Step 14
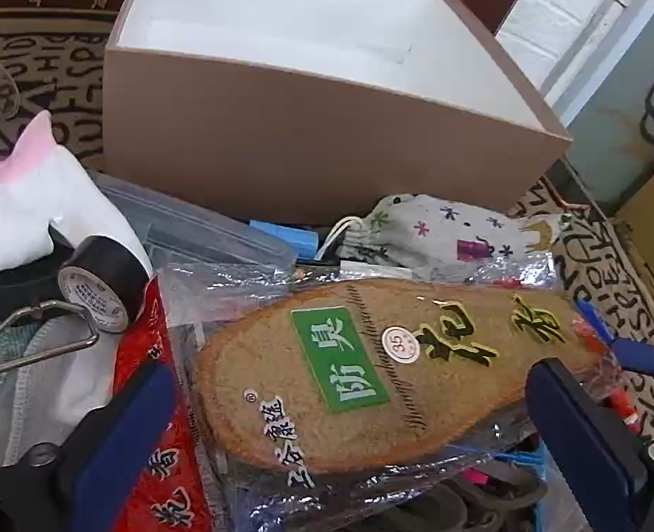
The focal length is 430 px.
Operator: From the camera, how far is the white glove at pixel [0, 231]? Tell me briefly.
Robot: 0.148 m from the camera.
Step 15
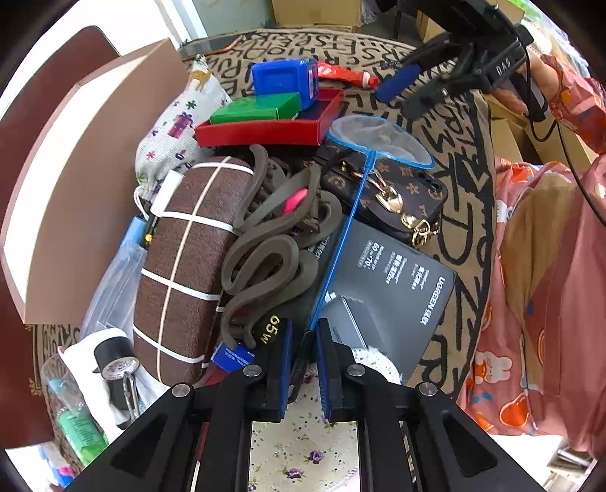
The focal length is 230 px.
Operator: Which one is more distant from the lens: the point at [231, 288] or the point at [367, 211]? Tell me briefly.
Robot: The point at [367, 211] is further away.
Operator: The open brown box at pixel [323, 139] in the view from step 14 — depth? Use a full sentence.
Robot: The camera is 0.211 m from the open brown box at pixel [323, 139] in the view from step 14.
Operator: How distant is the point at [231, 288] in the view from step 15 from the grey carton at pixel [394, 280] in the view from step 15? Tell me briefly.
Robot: 0.085 m
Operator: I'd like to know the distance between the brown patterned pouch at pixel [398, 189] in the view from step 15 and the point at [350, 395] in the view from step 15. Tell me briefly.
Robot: Around 0.125 m.
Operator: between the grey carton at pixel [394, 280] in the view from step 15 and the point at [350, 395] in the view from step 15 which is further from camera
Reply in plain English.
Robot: the grey carton at pixel [394, 280] in the view from step 15
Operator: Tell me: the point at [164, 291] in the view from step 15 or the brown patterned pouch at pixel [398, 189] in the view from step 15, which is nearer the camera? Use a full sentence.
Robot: Pretty sure it's the point at [164, 291] in the view from step 15.
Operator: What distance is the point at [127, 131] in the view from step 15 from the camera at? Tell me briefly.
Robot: Depth: 0.138 m.
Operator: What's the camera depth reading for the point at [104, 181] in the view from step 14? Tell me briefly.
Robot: Roughly 0.184 m.
